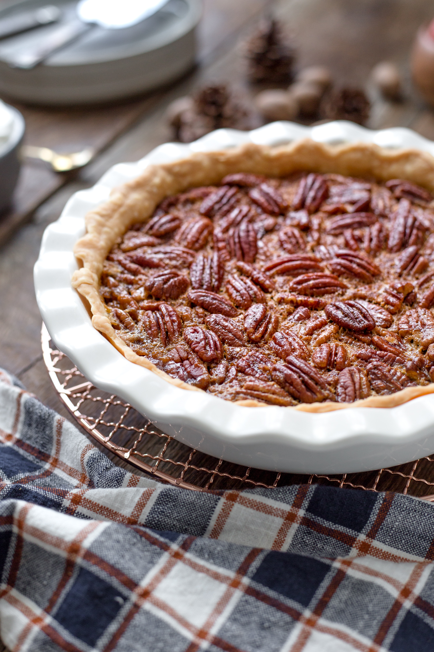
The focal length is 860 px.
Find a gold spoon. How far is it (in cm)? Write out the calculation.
Pixel: (59, 158)
Edge pixels: (22, 152), (89, 160)
Size in the image = √((89 - 22)² + (160 - 152)²) = 67 px
Actual size ≈ 5.1 cm
Depth = focal length × actual size / size in the image = 860 × 5.1 / 67 = 65.5 cm
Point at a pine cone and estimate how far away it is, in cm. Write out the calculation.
Pixel: (214, 114)
Edge pixels: (179, 123), (246, 105)
Size in the image = √((246 - 179)² + (123 - 105)²) = 69 px
Actual size ≈ 5.3 cm
Depth = focal length × actual size / size in the image = 860 × 5.3 / 69 = 66.1 cm
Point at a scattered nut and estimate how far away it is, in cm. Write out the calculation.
Pixel: (276, 105)
Edge pixels: (254, 100), (297, 111)
Size in the image = √((297 - 254)² + (111 - 100)²) = 44 px
Actual size ≈ 3.5 cm
Depth = focal length × actual size / size in the image = 860 × 3.5 / 44 = 68.4 cm
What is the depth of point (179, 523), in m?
0.44
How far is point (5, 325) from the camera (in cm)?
55.1
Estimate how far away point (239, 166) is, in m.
0.57
